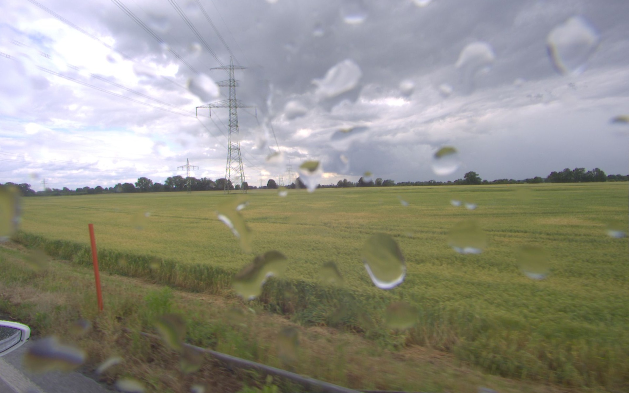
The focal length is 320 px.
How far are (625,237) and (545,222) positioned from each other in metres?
5.63

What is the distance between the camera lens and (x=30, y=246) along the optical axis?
1630 cm

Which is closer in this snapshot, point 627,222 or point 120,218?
point 627,222

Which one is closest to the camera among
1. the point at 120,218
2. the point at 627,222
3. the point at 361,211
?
the point at 627,222

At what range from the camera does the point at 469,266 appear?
9.60 metres

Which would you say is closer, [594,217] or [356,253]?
[356,253]

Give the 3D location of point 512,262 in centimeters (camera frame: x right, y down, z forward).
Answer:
(603, 176, 984)

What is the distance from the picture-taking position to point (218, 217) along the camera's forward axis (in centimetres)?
2892

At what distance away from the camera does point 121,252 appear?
11064 millimetres

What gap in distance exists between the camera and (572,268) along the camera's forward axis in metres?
9.14

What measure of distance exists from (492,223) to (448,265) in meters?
13.1

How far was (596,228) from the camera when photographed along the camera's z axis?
17352 millimetres

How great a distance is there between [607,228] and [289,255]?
17.7m

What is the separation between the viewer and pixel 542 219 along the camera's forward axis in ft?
74.0

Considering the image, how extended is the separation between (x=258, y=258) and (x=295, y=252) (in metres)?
1.94

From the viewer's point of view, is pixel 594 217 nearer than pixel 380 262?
No

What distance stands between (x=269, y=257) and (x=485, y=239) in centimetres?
1005

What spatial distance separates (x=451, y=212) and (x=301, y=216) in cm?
1409

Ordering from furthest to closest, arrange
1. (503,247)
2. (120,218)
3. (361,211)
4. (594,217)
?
(361,211)
(120,218)
(594,217)
(503,247)

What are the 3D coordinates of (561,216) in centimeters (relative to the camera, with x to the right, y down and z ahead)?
(1873, 100, 2443)

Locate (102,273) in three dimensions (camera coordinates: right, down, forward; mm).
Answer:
(-6699, 2142, 10115)

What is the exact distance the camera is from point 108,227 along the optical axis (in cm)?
2135

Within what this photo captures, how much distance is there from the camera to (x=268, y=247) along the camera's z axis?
525 inches
